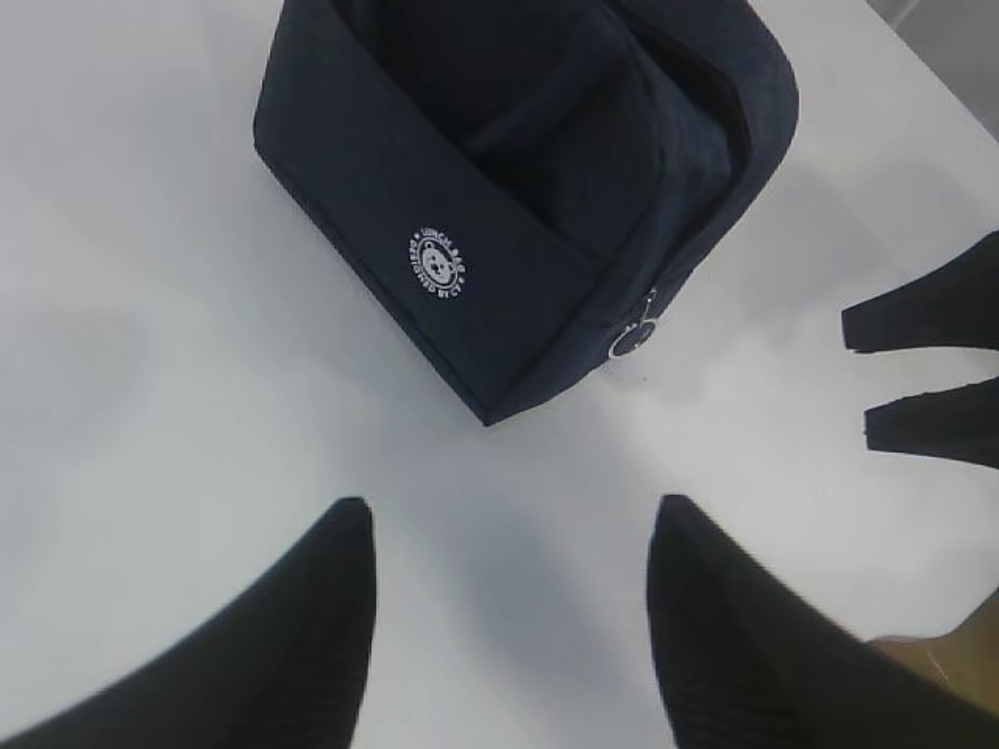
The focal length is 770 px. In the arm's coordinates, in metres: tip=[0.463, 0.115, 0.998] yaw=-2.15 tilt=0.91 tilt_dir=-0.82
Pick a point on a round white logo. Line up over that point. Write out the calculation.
Round white logo: pixel (440, 266)
Spot straight below the gripper: (338, 690)
Error right in the image ~ 0.018 m
Error up in the image ~ 0.168 m
Image right, in the arm's axes = (cos(yaw), sin(yaw)) = (cos(-2.15), sin(-2.15)) = (-0.547, -0.837)
Image up, in the arm's axes = (-sin(yaw), cos(yaw)) = (0.837, -0.547)
Move = error right * image right + error up * image up = 0.018 * (-0.547, -0.837) + 0.168 * (0.837, -0.547) = (0.131, -0.107) m
Target = tip + move = (0.463, 0.115) + (0.131, -0.107) = (0.594, 0.008) m
Distance to move = sqrt(0.131**2 + (-0.107)**2) = 0.169 m
Lined up before moving (within 0.02 m)? 0.169 >= 0.02, so no
